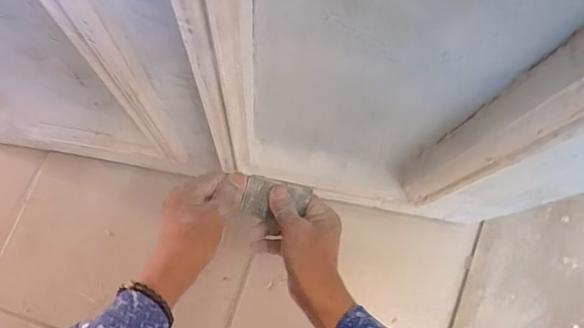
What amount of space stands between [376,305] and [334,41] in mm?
418

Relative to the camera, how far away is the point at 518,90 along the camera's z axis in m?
0.267

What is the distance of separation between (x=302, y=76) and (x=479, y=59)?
4.51 inches

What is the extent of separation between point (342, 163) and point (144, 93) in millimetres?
229

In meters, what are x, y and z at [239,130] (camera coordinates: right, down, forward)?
(-0.042, -0.027, 0.357)

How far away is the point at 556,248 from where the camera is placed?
607mm

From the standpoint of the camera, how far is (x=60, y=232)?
0.578 meters

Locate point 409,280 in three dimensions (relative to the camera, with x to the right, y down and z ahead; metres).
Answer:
(0.157, 0.155, 0.594)

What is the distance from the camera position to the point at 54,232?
1.894 ft

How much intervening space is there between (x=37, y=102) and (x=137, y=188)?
0.194 meters

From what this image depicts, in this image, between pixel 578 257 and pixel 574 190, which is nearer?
pixel 574 190

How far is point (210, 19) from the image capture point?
195mm

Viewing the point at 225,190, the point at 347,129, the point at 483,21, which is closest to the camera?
the point at 483,21

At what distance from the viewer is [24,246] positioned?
0.570 m

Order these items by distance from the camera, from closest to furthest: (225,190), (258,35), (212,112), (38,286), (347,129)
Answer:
(258,35) < (212,112) < (347,129) < (225,190) < (38,286)

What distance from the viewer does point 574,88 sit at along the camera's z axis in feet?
0.717

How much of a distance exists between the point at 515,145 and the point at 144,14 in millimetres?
230

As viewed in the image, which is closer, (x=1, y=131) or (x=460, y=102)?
(x=460, y=102)

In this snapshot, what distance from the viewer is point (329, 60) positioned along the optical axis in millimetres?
279

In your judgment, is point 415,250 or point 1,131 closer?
point 1,131

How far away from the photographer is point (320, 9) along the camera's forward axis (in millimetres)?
232

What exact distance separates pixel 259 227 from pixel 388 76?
0.875ft

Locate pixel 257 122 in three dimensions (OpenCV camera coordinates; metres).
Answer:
(-0.032, -0.039, 0.415)
